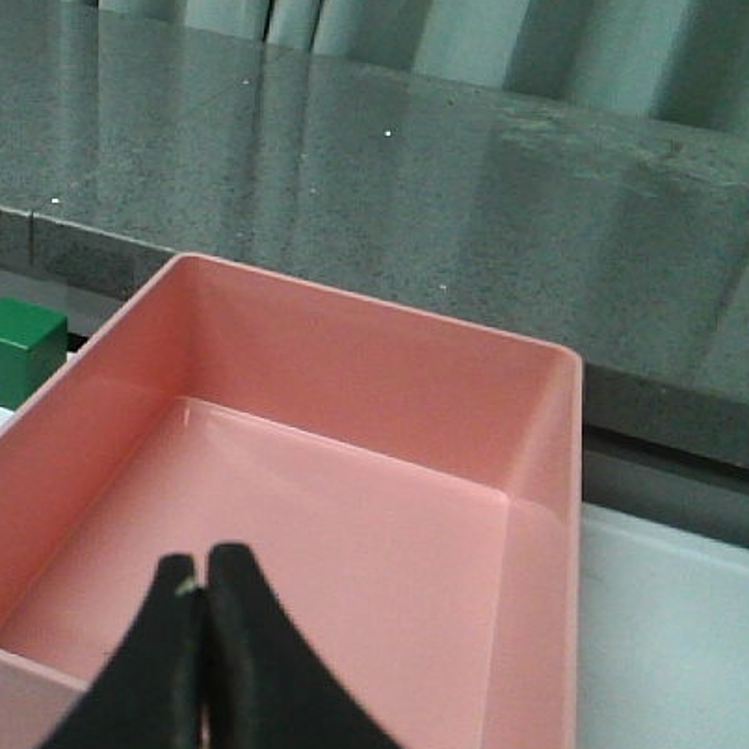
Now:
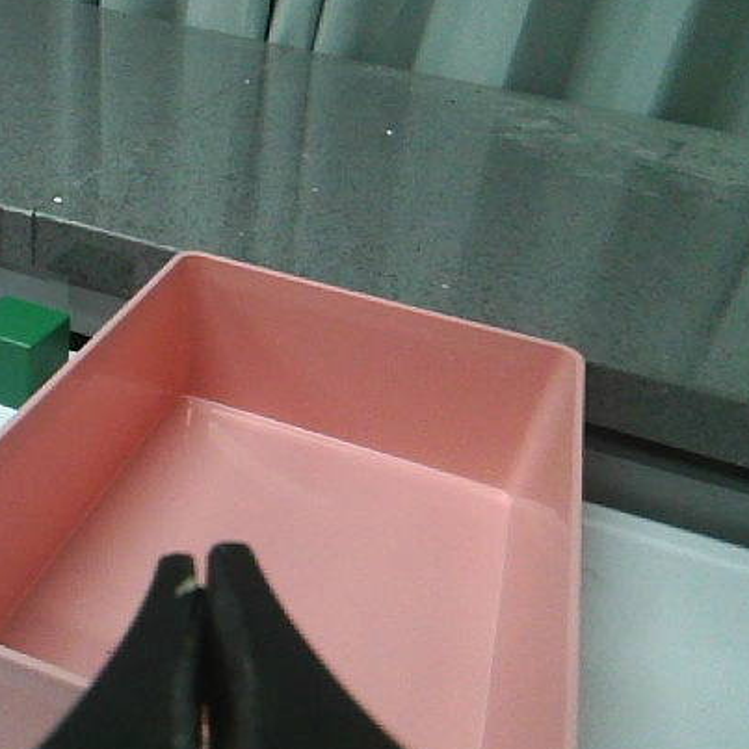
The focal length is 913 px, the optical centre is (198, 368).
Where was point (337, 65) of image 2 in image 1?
[335, 66]
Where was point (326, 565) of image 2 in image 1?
[324, 567]
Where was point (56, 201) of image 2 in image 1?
[54, 202]
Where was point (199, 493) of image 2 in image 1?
[197, 494]
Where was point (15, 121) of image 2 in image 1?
[13, 122]
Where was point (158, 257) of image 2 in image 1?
[156, 258]
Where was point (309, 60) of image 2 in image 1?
[307, 61]
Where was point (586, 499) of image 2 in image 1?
[584, 499]
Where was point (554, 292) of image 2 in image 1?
[552, 293]
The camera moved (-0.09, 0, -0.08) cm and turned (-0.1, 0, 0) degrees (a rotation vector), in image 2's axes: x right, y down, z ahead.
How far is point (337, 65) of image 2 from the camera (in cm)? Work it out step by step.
Match in image 1: (335, 66)
Lens distortion: small
Corrected for the turn = (335, 66) rotated by (0.1, 0, 0) degrees = (335, 64)
Shift in x = 335 - 337 = -2 px, too small to triangulate
Depth by eye ≈ 107.5 cm
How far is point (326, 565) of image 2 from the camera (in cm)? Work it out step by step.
Match in image 1: (324, 567)
Lens distortion: small
Corrected for the turn = (324, 567) rotated by (0.1, 0, 0) degrees = (324, 565)
Shift in x = 324 - 326 = -2 px, too small to triangulate
Depth by eye ≈ 47.9 cm
